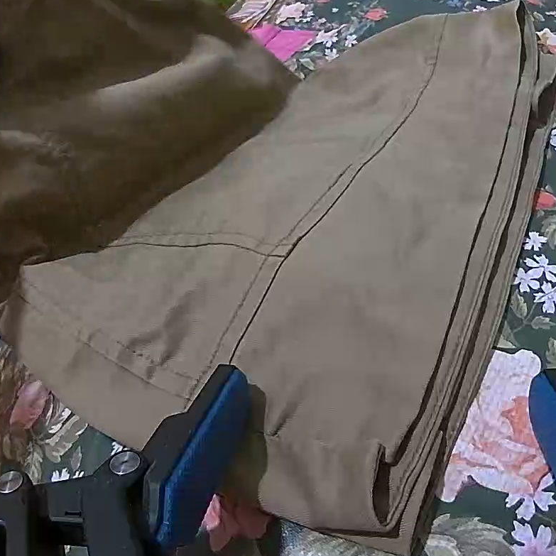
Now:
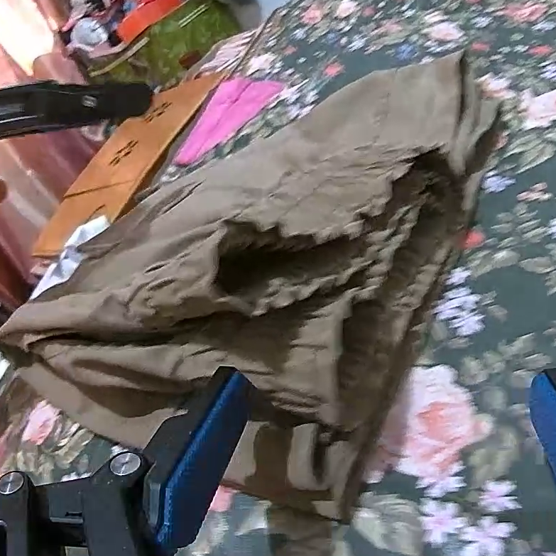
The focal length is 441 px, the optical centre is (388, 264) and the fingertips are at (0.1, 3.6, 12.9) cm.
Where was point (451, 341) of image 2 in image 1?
[534, 321]
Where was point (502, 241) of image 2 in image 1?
out of view
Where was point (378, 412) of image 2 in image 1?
[453, 411]
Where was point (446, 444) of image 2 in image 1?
[536, 450]
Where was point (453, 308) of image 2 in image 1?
[533, 280]
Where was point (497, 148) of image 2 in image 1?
out of view
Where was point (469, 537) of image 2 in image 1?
out of view
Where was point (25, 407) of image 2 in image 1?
[14, 383]
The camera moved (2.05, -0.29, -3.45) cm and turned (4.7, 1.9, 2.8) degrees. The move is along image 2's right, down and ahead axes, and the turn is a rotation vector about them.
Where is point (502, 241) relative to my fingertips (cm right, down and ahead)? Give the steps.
Same point in image 1: out of view, so can't triangulate
Depth by eye: about 23.1 cm
Right of the camera: about 6.1 cm
Down from the camera: about -1.3 cm
From the fingertips = (right, down, depth) - fingertips = (6.1, -1.3, 23.1) - (0.1, 3.6, 12.9) = (6.0, -4.9, 10.2) cm
Between the fingers? no
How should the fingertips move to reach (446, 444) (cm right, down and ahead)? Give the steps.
Same point in image 1: (536, 450)
Lens distortion: too large to triangulate
Depth by eye: about 14.0 cm
Right of the camera: about 2.0 cm
Down from the camera: about 6.1 cm
From the fingertips = (right, down, depth) - fingertips = (2.0, 6.1, 14.0) - (0.1, 3.6, 12.9) = (1.9, 2.5, 1.1) cm
Between the fingers? no
